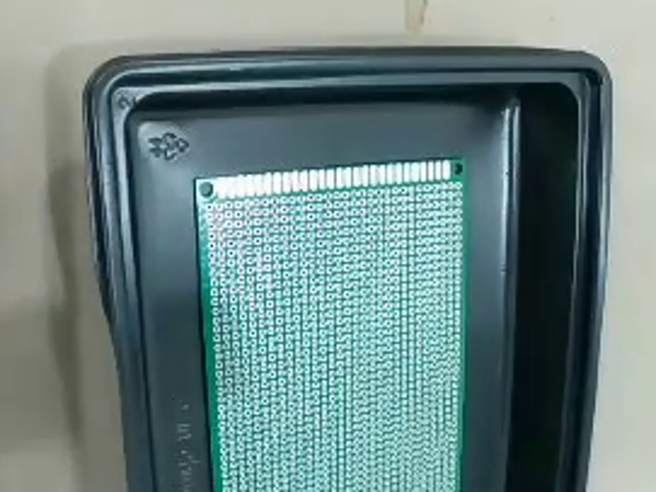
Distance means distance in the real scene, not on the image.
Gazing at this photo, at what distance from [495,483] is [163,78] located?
168 millimetres

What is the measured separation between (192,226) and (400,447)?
0.093 metres

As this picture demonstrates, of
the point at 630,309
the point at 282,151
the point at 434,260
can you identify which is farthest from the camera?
the point at 630,309

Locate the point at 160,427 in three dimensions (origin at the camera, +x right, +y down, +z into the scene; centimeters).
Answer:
(-4.4, 4.8, 22.5)

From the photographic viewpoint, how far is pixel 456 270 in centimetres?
25.1

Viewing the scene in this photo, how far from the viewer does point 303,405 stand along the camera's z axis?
0.240m

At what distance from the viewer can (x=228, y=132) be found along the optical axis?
0.218 m

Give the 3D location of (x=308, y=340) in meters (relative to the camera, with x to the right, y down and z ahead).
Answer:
(-0.005, 0.026, 0.237)

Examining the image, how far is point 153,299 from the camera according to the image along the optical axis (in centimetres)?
21.8

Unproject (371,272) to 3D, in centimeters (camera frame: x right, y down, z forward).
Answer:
(1.2, 0.7, 24.1)

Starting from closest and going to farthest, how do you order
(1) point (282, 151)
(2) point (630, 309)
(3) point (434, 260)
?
(1) point (282, 151)
(3) point (434, 260)
(2) point (630, 309)

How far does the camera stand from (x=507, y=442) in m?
0.269

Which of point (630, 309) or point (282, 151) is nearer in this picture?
point (282, 151)

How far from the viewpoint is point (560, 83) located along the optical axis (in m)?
0.229

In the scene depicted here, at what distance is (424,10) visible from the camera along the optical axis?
0.766 ft

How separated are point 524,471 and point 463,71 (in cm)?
12.8

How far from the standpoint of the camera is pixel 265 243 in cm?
22.8

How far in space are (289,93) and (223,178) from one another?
0.028 meters

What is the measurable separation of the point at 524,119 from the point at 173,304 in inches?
4.42

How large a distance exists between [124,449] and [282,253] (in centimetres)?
6.7

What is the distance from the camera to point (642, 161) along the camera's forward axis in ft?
0.894

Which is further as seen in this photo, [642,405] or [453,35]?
[642,405]
